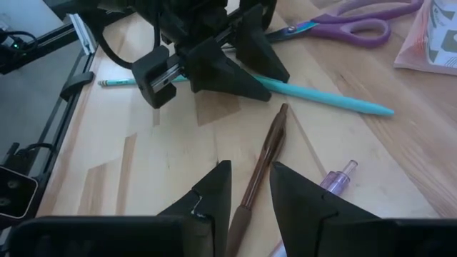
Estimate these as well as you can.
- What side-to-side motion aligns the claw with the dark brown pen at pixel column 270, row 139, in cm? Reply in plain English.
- I need to move sideways to line up with the dark brown pen at pixel column 270, row 139, and the move is 2.3 cm right.
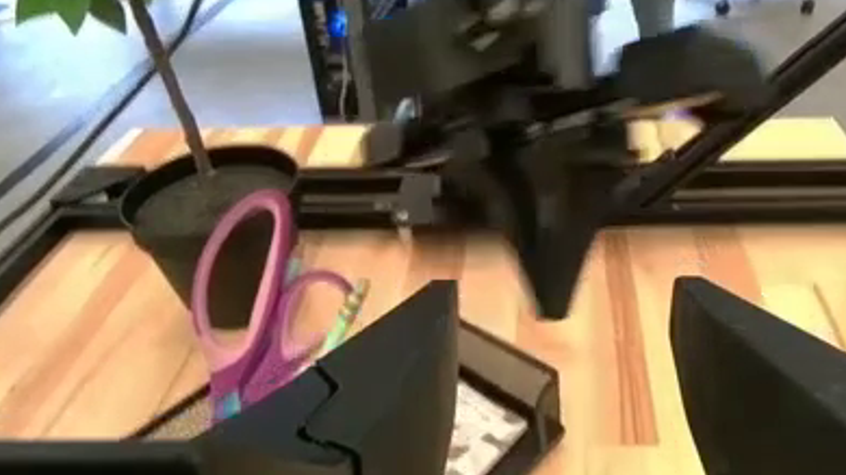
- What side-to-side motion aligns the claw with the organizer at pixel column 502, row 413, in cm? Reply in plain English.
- I need to move sideways to line up with the organizer at pixel column 502, row 413, and the move is 1.3 cm left.
